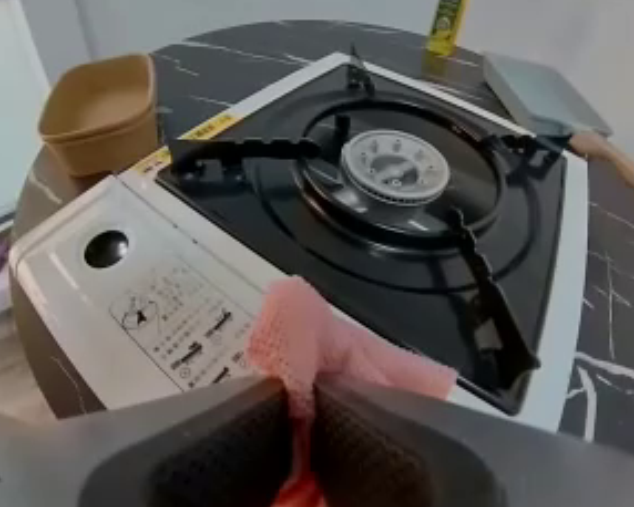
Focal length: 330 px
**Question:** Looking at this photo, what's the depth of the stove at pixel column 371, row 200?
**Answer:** About 19.0 cm.

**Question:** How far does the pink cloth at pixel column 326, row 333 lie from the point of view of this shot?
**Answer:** About 11.8 cm.

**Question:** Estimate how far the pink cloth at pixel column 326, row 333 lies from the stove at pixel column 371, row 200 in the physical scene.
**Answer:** About 9.7 cm.

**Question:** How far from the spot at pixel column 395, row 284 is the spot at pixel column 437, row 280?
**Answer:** About 2.2 cm.

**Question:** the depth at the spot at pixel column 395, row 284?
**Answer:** About 15.3 cm.

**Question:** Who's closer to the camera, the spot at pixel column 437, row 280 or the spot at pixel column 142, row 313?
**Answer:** The spot at pixel column 142, row 313.

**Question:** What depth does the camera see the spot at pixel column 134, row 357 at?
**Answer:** About 12.1 cm.

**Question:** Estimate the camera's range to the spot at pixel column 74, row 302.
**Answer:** About 13.2 cm.

